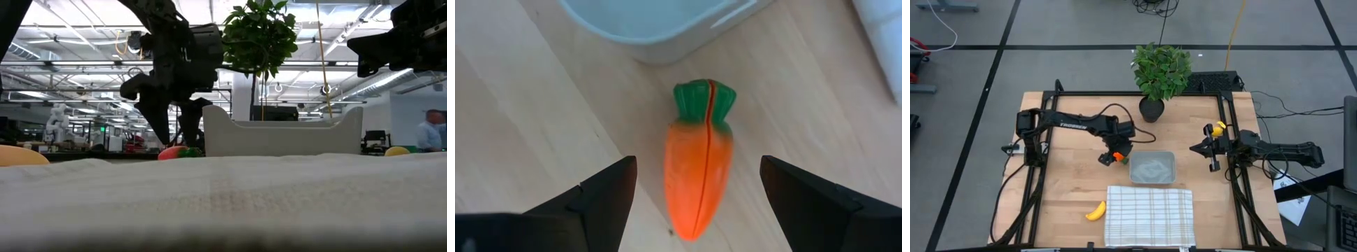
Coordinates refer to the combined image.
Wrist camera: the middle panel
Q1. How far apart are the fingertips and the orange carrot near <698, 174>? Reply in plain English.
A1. Straight-line range from the fingertips to the orange carrot near <698, 174>: 0.6cm.

